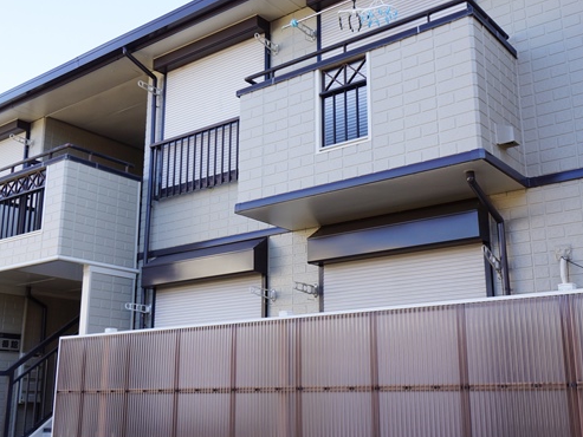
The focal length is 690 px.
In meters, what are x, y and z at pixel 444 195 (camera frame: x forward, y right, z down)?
(6.86, 1.50, -0.23)

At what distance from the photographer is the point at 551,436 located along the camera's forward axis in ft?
13.9

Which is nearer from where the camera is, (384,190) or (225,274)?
(384,190)

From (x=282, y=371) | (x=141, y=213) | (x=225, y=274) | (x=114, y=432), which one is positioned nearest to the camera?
(x=282, y=371)

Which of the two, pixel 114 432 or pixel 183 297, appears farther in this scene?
pixel 183 297

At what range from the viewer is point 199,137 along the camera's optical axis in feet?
32.2

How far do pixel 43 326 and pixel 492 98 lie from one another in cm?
880

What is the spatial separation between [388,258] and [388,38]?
2266mm

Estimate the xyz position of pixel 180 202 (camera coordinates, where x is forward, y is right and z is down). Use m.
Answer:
(9.83, -1.59, -0.23)

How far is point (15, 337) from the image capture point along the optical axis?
37.8 ft

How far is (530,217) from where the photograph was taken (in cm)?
663

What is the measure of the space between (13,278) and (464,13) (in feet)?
25.8

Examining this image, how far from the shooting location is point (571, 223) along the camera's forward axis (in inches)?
251

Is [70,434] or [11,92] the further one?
[11,92]

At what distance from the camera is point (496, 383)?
451cm

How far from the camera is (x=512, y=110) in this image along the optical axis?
6.79 metres

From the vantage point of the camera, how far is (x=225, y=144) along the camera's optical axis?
944 centimetres

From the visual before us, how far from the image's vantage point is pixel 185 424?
20.2 ft

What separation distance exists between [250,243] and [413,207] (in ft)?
7.37

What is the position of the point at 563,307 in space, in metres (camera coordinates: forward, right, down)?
(4.36, 1.71, 0.56)

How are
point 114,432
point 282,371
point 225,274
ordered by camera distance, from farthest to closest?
point 225,274 > point 114,432 > point 282,371

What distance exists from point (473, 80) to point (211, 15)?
4.55m

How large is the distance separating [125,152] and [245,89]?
654 cm
